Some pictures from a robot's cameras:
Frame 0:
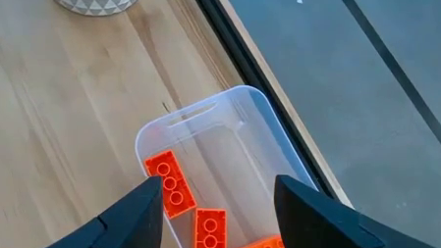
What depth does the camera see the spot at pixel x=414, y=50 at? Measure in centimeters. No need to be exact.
182
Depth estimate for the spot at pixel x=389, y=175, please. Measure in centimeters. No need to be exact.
150
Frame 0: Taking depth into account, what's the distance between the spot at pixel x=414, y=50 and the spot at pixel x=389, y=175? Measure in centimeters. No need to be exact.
76
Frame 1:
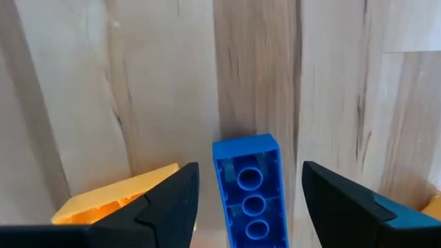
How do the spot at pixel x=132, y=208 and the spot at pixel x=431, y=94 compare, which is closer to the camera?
spot at pixel x=132, y=208
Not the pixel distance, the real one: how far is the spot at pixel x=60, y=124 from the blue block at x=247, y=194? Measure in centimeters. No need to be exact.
10
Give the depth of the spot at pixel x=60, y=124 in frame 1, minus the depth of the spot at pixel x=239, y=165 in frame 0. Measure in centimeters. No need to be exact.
-25
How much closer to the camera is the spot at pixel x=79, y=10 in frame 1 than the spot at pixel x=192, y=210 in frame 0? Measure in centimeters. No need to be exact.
23
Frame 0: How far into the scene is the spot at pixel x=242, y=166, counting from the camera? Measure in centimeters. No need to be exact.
39
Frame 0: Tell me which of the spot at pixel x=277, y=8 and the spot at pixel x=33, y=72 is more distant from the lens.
spot at pixel x=277, y=8
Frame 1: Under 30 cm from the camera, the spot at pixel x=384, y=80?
Yep
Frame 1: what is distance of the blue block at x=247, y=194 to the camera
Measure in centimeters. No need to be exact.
12
